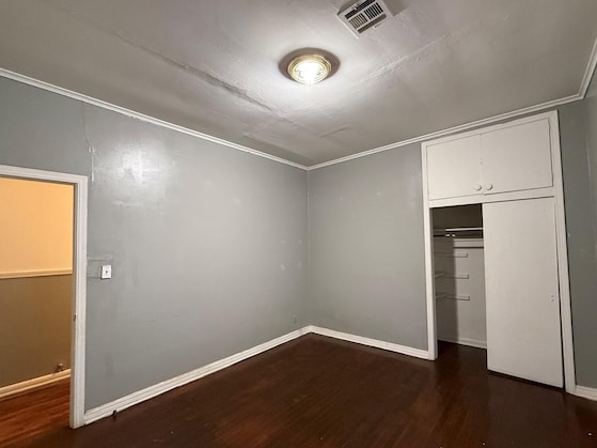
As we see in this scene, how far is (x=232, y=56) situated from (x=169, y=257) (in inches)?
77.8

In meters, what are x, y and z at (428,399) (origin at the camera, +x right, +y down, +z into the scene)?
(1.19, 1.59, 2.45)

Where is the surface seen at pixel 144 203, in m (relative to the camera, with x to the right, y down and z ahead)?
(-1.49, -0.19, 2.80)

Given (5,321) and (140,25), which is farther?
(5,321)

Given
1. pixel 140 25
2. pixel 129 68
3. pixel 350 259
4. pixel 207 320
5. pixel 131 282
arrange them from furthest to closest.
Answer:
pixel 350 259 → pixel 207 320 → pixel 131 282 → pixel 129 68 → pixel 140 25

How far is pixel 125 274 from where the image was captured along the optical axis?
2.62 metres

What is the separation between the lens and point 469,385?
2645mm

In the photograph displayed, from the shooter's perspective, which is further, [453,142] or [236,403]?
[453,142]

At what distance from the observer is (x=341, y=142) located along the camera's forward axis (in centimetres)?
366

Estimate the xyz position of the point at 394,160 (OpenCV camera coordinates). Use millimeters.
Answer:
(1290, -832, 3728)

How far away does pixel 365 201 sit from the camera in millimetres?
3983

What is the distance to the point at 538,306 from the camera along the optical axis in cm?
261

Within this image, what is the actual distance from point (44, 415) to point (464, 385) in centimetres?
383

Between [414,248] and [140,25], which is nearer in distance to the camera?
[140,25]

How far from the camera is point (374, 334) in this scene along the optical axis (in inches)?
150

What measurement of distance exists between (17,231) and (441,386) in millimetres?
4695

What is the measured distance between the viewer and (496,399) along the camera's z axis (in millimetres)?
2387

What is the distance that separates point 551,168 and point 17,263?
216 inches

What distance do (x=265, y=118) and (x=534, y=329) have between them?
3.41 meters

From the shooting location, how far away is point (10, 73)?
215 centimetres

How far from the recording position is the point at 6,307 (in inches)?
115

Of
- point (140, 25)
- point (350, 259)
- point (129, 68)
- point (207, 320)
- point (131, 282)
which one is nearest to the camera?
point (140, 25)

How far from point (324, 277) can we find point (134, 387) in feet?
8.99
